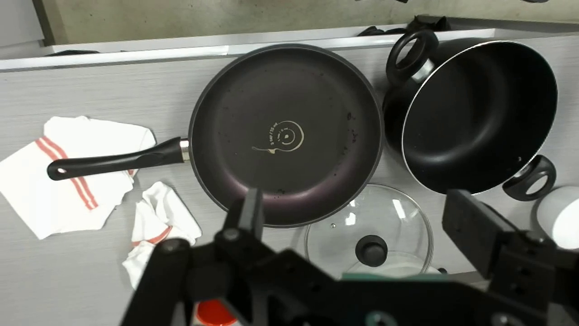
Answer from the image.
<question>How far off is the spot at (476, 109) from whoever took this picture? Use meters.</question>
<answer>0.601</answer>
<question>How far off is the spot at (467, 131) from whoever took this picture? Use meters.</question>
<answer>0.617</answer>
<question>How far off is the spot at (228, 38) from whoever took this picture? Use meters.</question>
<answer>1.272</answer>
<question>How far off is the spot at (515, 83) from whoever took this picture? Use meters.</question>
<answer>0.541</answer>
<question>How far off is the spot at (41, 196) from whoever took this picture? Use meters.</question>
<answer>0.564</answer>
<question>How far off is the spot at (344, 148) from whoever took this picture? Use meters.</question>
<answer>0.596</answer>
